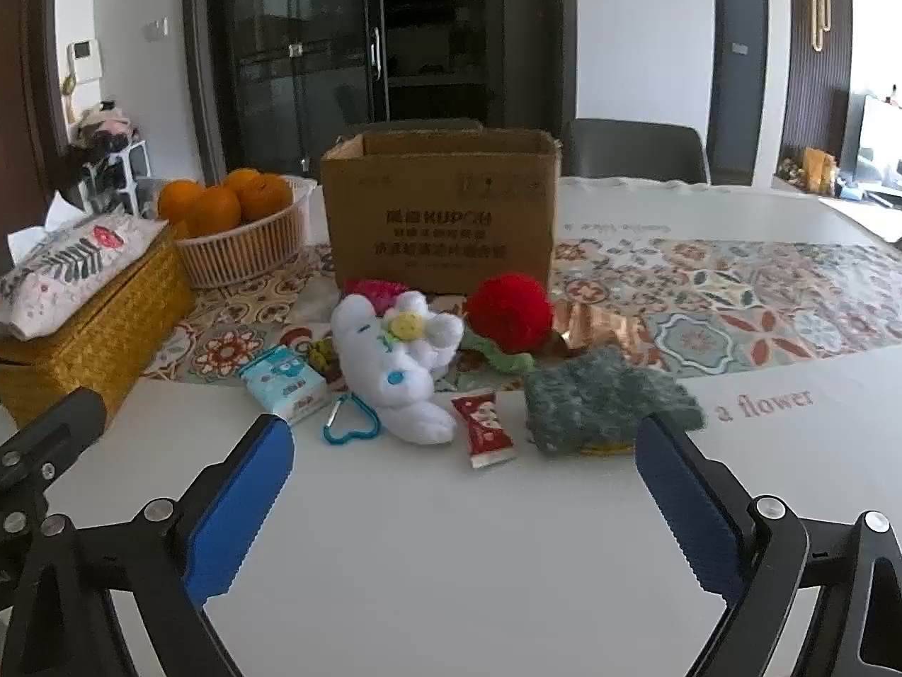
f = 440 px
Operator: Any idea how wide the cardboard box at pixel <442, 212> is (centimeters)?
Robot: 23 centimeters
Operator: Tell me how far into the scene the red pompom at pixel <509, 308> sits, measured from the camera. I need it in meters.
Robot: 0.34 meters
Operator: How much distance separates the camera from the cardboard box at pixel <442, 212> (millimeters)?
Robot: 413 millimeters
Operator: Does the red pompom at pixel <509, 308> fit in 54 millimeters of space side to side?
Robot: No
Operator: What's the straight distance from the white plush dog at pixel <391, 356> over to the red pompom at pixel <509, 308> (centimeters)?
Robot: 10 centimeters
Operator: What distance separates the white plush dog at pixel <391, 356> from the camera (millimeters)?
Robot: 304 millimeters
